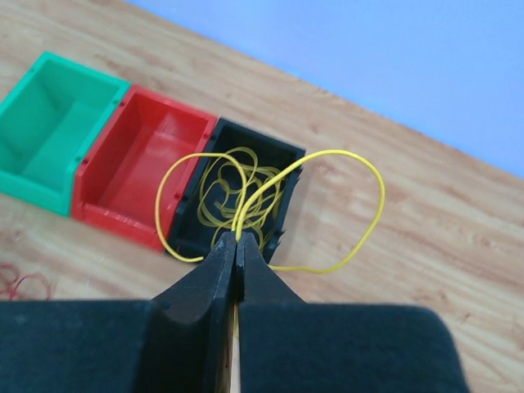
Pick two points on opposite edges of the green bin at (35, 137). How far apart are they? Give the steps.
Physical span ~ 18.2 cm
Edges: (11, 195), (74, 62)
Span in the image = sqrt((74 - 11)**2 + (195 - 62)**2) = 147 px
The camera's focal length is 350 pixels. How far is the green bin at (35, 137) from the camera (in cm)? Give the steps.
Distance = focal length * physical span / span in the image = 350 * 18.2 / 147 = 43.3 cm
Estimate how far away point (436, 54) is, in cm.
48.3
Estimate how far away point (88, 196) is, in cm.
42.7
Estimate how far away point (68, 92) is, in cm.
49.6
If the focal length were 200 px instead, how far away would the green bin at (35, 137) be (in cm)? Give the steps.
Distance = focal length * physical span / span in the image = 200 * 18.2 / 147 = 24.8 cm
